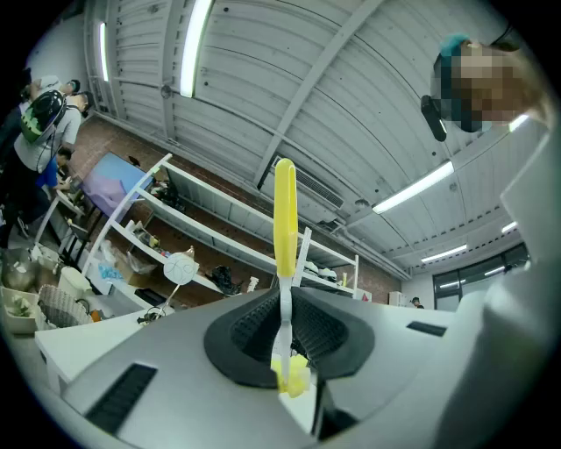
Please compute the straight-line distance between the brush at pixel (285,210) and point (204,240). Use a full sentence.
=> distance from the brush at pixel (285,210) to point (204,240) is roughly 6.1 ft
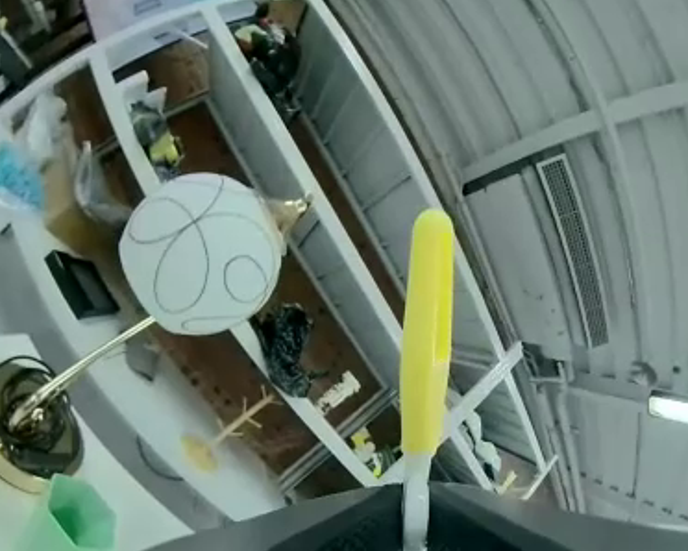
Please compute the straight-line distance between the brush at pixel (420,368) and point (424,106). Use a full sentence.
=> distance from the brush at pixel (420,368) to point (424,106) is roughly 7.7 ft
